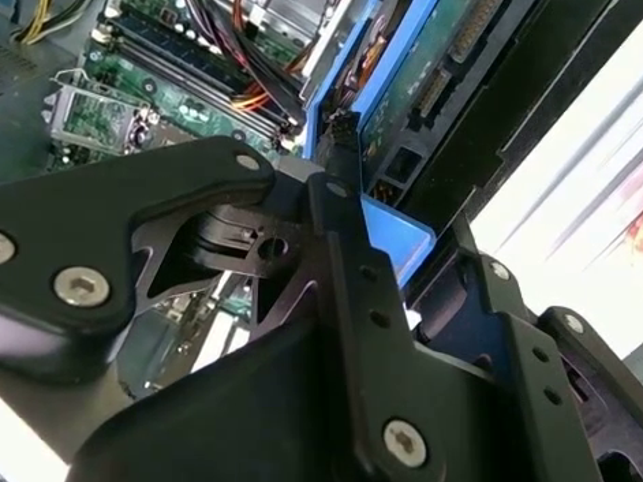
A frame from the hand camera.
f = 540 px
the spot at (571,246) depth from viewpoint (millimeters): 450
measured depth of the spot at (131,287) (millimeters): 71
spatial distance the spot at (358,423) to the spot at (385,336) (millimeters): 18
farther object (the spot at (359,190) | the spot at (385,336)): spot at (359,190)
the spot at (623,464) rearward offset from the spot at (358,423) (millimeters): 32
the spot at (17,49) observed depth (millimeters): 380
